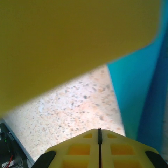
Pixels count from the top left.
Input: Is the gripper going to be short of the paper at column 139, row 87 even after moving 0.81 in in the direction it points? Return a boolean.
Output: False
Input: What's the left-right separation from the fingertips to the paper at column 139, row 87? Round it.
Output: I'd say 1 in to the right.
